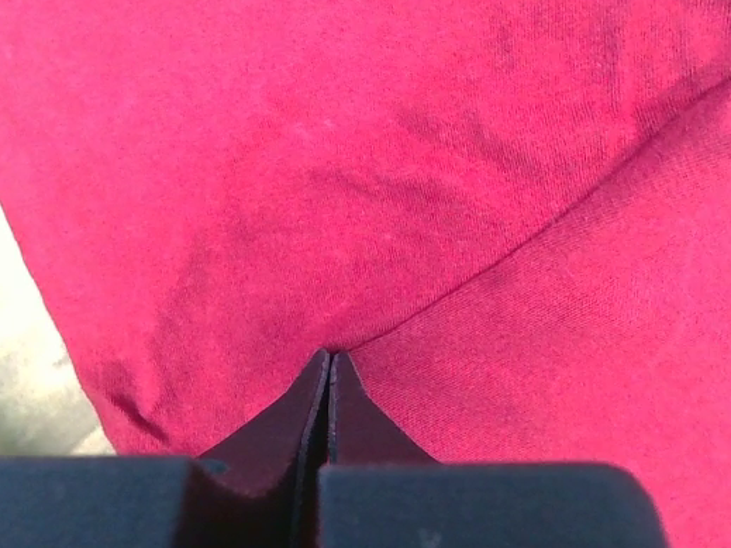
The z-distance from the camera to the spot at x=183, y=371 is 0.157 m.
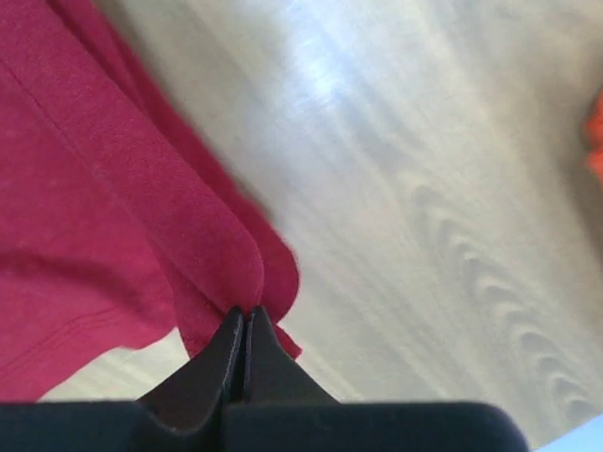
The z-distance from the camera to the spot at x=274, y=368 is 0.094 m.
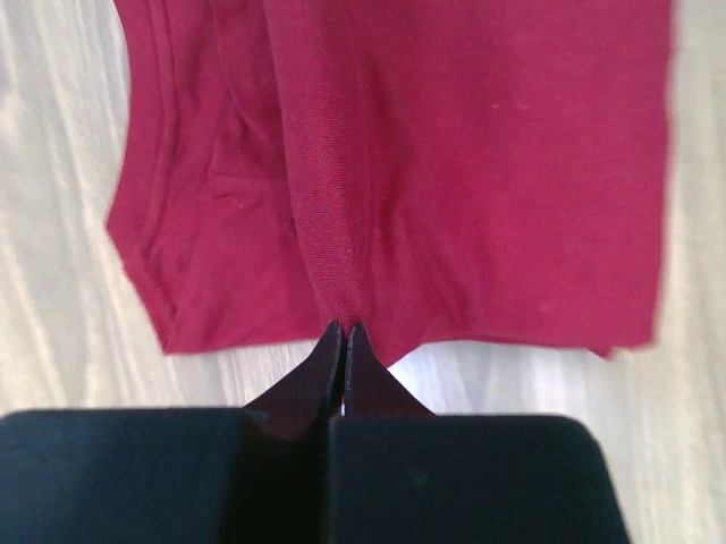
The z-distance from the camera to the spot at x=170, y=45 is 0.207 m.
